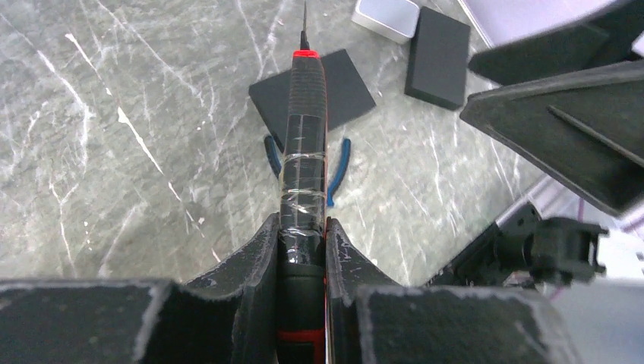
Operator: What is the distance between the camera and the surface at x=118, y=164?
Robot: ~39.9 cm
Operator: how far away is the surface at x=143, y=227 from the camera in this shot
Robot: ~39.5 cm
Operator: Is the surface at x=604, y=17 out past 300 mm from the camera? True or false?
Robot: False
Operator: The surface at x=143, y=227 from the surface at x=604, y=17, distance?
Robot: ~45.8 cm
